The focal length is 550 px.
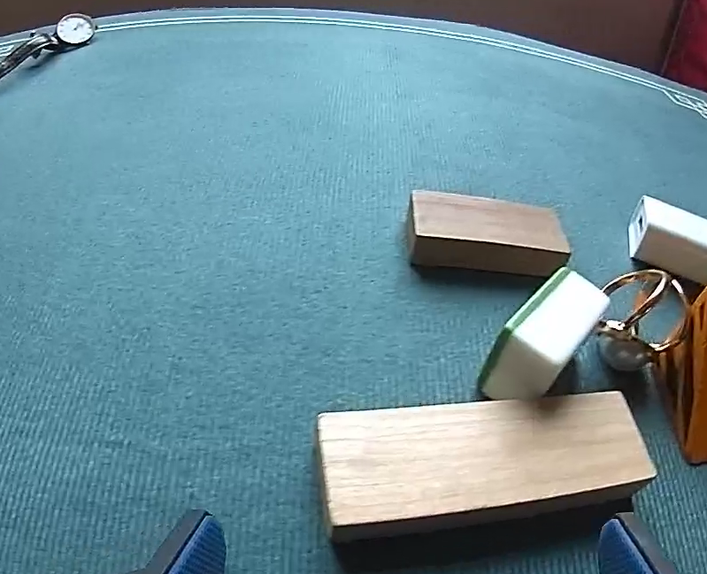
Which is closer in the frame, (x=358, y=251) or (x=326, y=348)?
(x=326, y=348)

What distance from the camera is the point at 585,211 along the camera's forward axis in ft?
0.768

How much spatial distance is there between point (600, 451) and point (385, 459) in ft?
0.192

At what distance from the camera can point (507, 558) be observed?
120 mm

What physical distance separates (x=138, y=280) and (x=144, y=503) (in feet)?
0.265

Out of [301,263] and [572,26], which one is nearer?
[301,263]

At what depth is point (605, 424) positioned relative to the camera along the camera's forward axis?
0.135m

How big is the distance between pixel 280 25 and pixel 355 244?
0.256 meters

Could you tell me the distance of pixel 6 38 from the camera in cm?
38.0

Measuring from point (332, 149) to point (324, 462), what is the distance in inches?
6.34

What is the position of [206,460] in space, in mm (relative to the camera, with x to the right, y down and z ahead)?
(-39, 44, 133)

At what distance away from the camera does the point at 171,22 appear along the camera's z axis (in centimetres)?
37.3

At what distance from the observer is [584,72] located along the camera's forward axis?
387 mm

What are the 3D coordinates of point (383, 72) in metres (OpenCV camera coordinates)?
(0.016, -0.134, 0.319)

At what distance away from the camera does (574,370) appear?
0.545ft

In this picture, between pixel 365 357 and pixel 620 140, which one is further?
pixel 620 140

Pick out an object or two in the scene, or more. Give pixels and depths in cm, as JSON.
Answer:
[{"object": "wristwatch", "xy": [32, 49], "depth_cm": 30.3}, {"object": "teal felt table", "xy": [195, 264], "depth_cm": 18.4}]

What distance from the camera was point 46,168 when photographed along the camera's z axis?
224mm
